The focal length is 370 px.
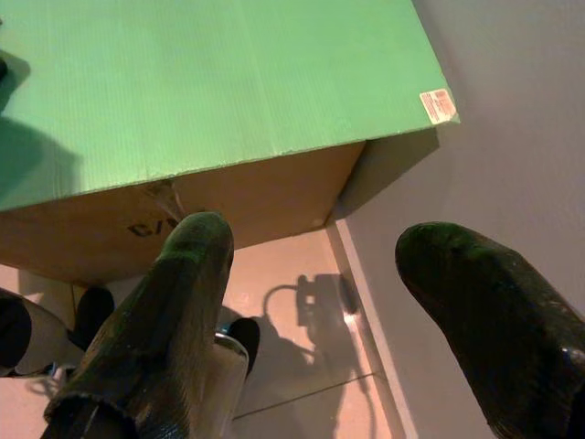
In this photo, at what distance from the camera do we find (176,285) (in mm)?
67

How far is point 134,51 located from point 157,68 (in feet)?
0.068

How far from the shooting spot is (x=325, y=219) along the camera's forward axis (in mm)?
676

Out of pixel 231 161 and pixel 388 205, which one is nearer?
pixel 231 161

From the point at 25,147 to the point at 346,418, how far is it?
0.623m

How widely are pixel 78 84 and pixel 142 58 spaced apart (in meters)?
0.046

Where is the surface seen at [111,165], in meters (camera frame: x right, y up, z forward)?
(-0.116, 0.032, 0.237)

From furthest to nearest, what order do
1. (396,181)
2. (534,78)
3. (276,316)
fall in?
(276,316)
(396,181)
(534,78)

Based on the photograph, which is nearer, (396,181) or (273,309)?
(396,181)

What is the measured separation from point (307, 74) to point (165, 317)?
242 mm

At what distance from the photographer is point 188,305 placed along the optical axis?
0.214ft

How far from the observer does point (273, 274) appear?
27.66 inches

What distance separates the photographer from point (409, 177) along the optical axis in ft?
1.336

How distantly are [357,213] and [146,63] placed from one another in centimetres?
41.0

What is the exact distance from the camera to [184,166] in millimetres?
239

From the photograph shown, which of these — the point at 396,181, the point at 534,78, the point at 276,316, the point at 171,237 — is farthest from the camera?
the point at 276,316

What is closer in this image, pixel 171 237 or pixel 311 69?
pixel 171 237

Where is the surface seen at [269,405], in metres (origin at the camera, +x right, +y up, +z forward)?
(-0.040, -0.334, 0.644)

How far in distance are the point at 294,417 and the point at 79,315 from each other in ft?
1.353

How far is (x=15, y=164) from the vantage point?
0.234 meters

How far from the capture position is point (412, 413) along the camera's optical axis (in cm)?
60.8

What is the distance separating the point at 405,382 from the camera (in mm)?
609

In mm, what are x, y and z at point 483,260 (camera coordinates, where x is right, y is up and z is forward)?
(38, -9, 72)
